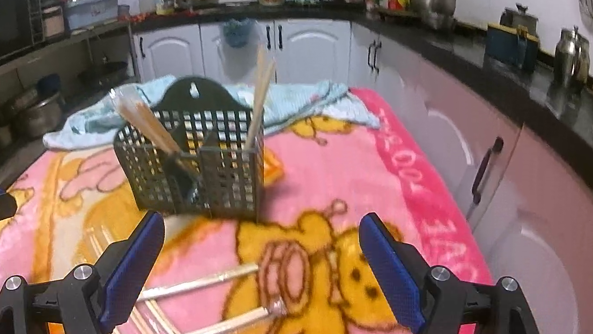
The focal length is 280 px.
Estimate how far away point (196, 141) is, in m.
0.361
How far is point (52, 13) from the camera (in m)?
0.804
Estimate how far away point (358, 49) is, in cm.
123.7
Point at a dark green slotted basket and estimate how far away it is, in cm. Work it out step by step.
Pixel: (205, 121)
Edges: (184, 213), (195, 76)
Size in pixels = √((195 − 184)² + (213 − 76)²) = 137 px
Actual size ≈ 17.3 cm
Distance = focal length × actual size ÷ size in pixels = 280 × 17.3 ÷ 137 = 35.4 cm
